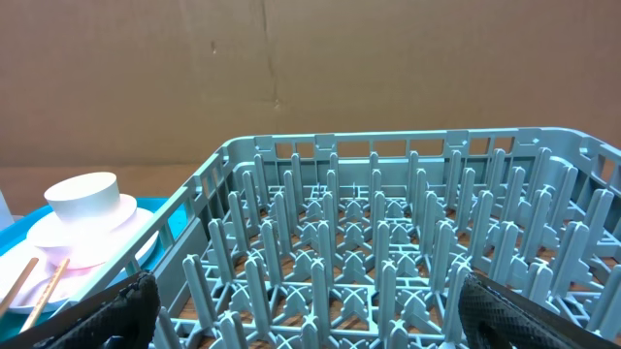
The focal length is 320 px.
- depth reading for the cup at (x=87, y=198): 36 cm
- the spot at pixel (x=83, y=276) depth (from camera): 34 cm
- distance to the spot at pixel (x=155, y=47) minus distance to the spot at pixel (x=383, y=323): 33 cm
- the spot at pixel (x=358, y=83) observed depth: 55 cm
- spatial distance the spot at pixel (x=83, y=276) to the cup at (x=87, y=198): 9 cm
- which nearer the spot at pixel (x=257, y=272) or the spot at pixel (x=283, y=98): the spot at pixel (x=257, y=272)
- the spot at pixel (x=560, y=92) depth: 51 cm
